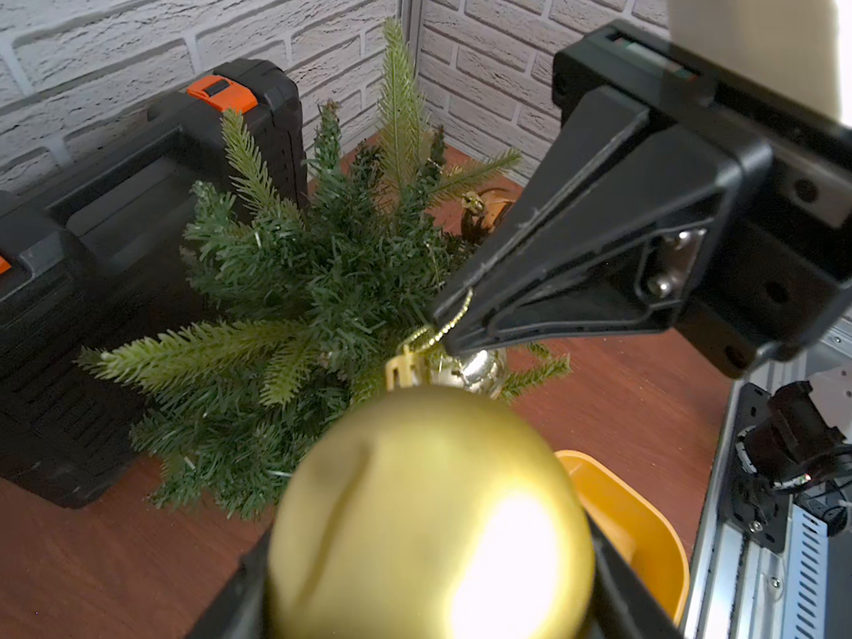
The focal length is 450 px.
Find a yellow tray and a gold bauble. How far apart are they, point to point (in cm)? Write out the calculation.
Yellow tray: at (631, 522), depth ≈ 48.0 cm
Gold bauble: at (433, 549), depth ≈ 6.4 cm
Difference in the image plane ≈ 30.6 cm
Depth difference = 48.0 − 6.4 = 41.6 cm
Distance = √(difference in the image plane² + depth difference²) = √(30.6² + 41.6²) = 51.6 cm
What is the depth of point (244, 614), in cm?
6.7
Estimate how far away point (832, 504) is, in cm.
54.6
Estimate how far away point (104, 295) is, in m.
0.33
